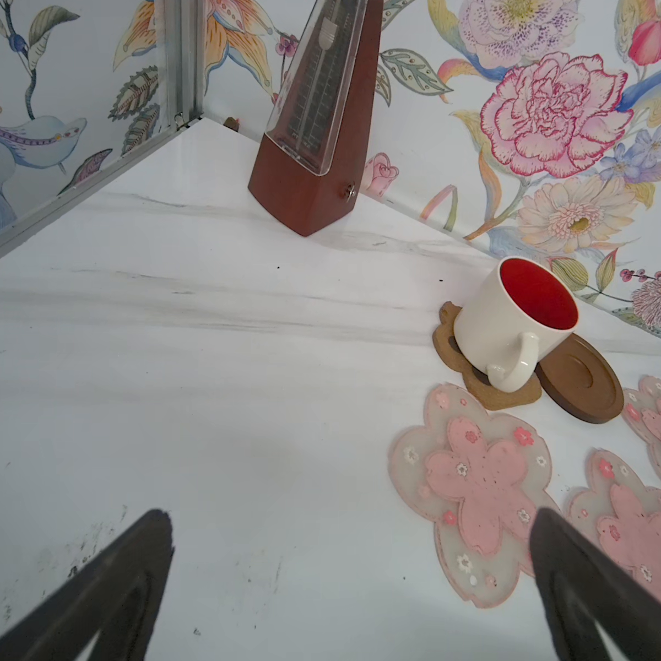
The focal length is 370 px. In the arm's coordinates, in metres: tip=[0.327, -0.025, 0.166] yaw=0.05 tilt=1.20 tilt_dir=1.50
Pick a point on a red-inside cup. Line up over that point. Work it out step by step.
Red-inside cup: pixel (538, 292)
Where the gripper would land: (260, 609)
Gap right in the image ≈ 0.218 m
Gap up in the image ≈ 0.226 m
Image right, in the arm's axes = (cos(yaw), sin(yaw)) = (cos(0.05), sin(0.05)) = (0.999, 0.050)
Image up, in the arm's axes = (-sin(yaw), cos(yaw)) = (-0.050, 0.999)
Move = gap right * image right + gap up * image up = 0.218 * (0.999, 0.050) + 0.226 * (-0.050, 0.999) = (0.206, 0.237) m
Goal = tip + move = (0.327, -0.025) + (0.206, 0.237) = (0.533, 0.212) m
Length of the move = sqrt(0.206^2 + 0.237^2) = 0.314 m
Lined up already (within 0.02 m)? 0.314 >= 0.02, so no
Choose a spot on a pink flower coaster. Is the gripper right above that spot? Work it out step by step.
Pink flower coaster: pixel (468, 464)
Where the gripper would land: (260, 609)
Gap right in the image ≈ 0.154 m
Gap up in the image ≈ 0.092 m
Image right, in the arm's axes = (cos(yaw), sin(yaw)) = (cos(0.05), sin(0.05)) = (0.999, 0.050)
Image up, in the arm's axes = (-sin(yaw), cos(yaw)) = (-0.050, 0.999)
Move = gap right * image right + gap up * image up = 0.154 * (0.999, 0.050) + 0.092 * (-0.050, 0.999) = (0.149, 0.100) m
Goal = tip + move = (0.327, -0.025) + (0.149, 0.100) = (0.476, 0.075) m
Length of the move = sqrt(0.149^2 + 0.100^2) = 0.179 m
Lined up (within 0.02 m)? 0.179 >= 0.02, so no
